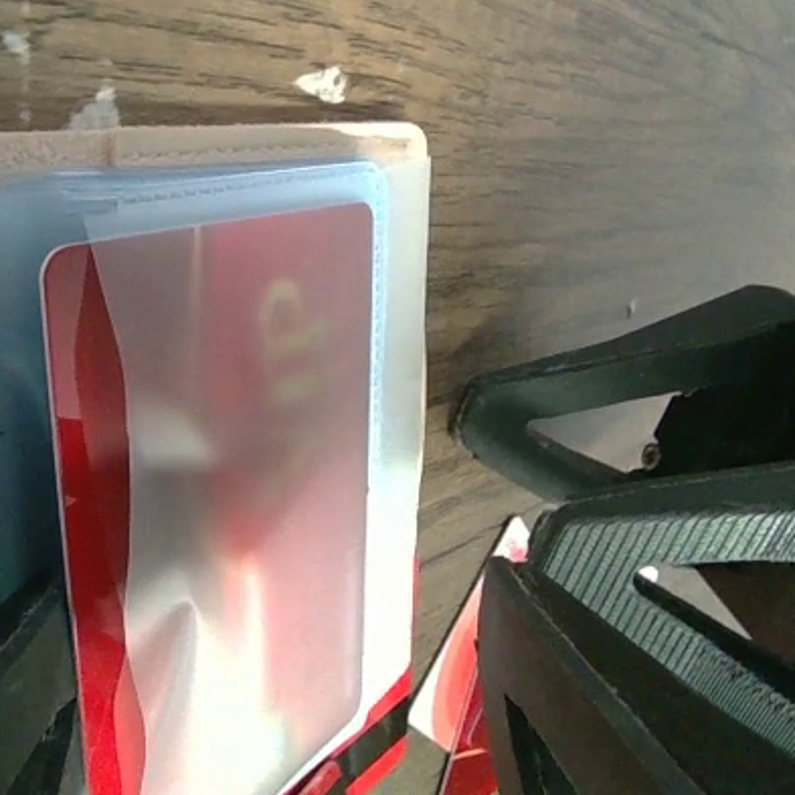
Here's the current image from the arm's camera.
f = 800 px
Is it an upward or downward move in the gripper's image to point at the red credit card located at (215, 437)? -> up
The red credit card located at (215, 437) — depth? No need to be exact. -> ~10 cm
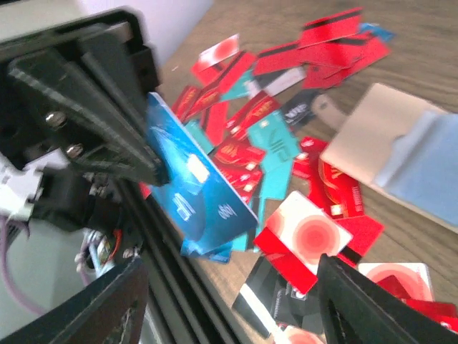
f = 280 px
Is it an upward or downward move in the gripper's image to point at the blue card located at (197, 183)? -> up
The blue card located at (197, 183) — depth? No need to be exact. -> ~10 cm
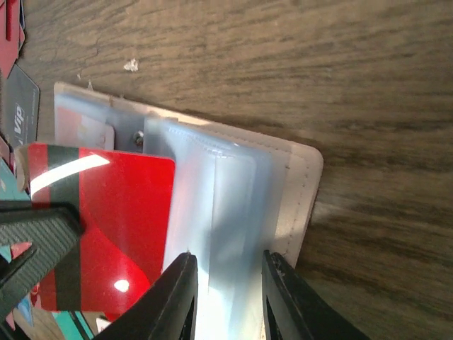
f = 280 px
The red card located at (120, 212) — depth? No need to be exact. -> ~11 cm
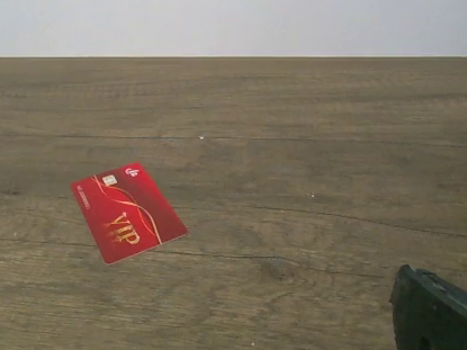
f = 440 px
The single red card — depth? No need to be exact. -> ~29 cm
